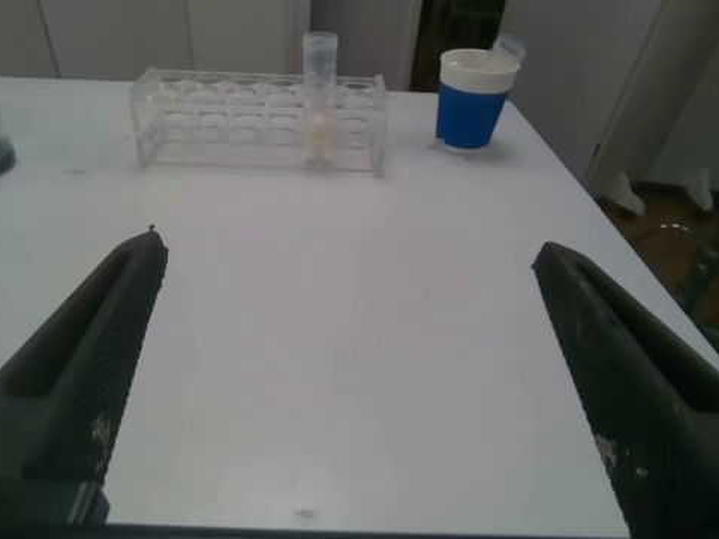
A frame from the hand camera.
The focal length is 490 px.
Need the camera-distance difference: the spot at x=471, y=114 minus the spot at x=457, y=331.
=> 174 mm
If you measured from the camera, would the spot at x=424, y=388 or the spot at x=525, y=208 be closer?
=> the spot at x=424, y=388
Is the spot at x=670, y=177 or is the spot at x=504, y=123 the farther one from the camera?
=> the spot at x=670, y=177
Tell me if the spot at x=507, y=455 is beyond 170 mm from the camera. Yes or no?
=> yes
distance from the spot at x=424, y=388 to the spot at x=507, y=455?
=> 56 mm
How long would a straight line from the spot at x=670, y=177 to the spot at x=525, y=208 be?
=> 1830 mm
